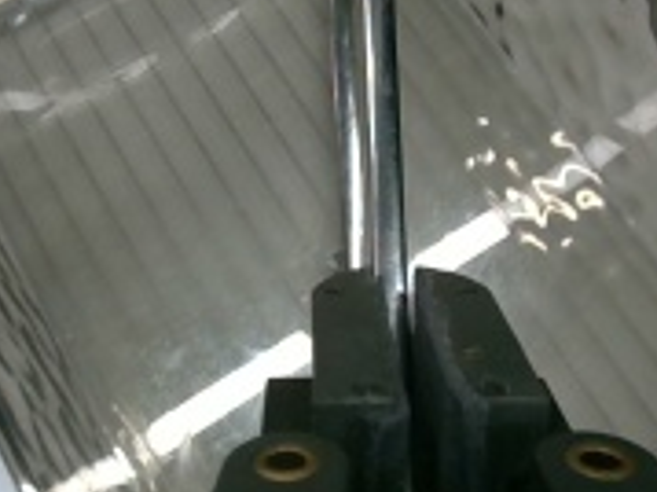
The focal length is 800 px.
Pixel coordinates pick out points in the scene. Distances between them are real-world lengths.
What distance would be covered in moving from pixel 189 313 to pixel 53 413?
0.052 m

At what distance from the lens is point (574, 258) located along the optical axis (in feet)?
0.701

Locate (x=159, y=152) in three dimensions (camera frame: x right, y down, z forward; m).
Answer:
(-0.047, -0.026, 0.226)

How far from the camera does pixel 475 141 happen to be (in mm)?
226

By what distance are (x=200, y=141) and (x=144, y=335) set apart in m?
0.058

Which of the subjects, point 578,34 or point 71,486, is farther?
point 578,34

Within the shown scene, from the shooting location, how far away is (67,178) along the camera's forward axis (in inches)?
8.81

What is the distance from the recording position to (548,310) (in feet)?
0.686

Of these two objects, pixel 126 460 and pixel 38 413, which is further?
pixel 126 460

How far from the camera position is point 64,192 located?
8.75 inches

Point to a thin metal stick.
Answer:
[372,60]

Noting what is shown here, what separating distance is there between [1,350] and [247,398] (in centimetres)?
6.6

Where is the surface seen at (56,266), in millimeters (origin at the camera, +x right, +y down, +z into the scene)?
(-73, 6, 215)

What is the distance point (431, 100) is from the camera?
0.757ft

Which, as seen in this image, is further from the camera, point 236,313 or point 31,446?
point 236,313

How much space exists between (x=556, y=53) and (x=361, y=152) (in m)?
0.058

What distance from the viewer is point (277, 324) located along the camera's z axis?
208mm

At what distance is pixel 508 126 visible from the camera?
22.7 cm
